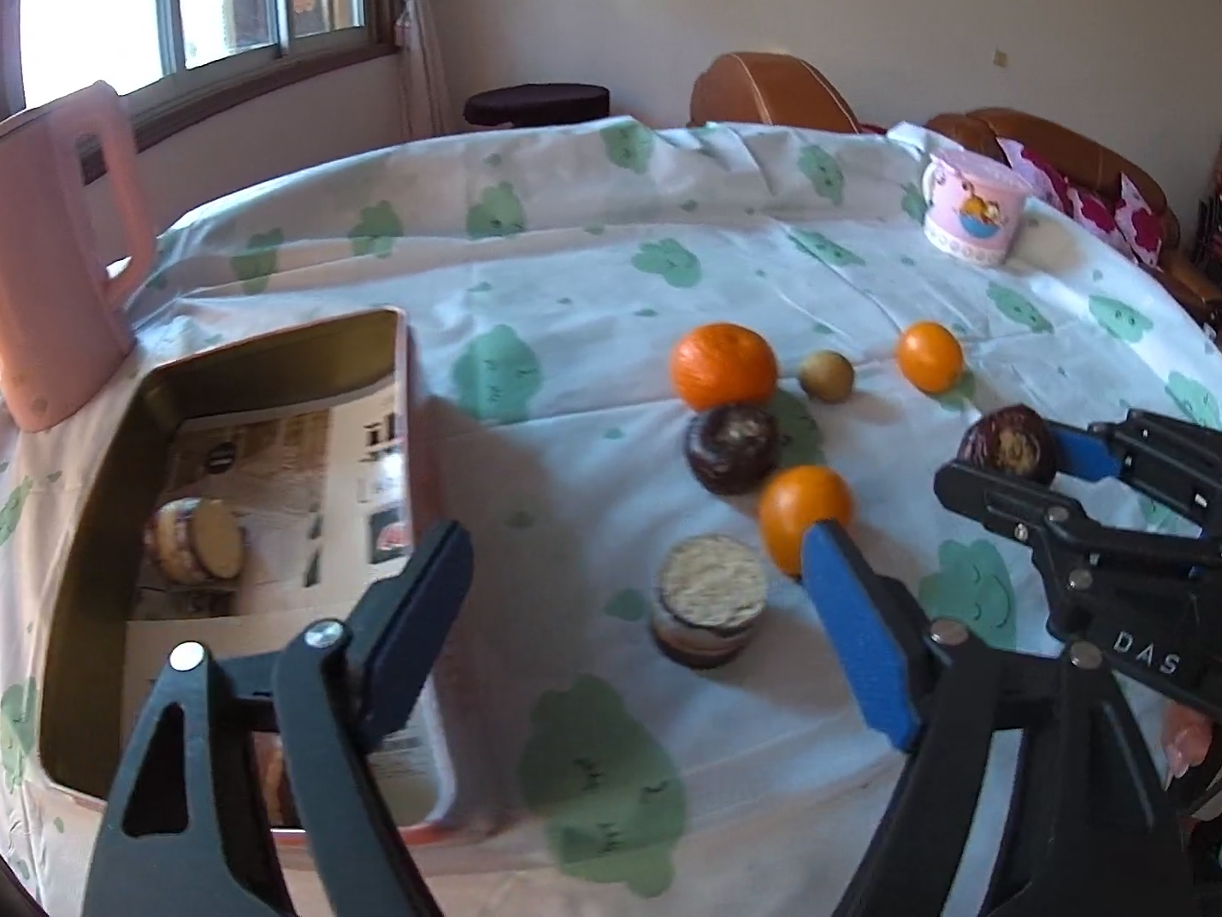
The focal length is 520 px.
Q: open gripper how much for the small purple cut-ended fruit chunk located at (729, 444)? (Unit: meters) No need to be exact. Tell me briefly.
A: Roughly 0.04 m.
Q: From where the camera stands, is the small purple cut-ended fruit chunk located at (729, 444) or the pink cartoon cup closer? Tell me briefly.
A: The closer one is the small purple cut-ended fruit chunk.
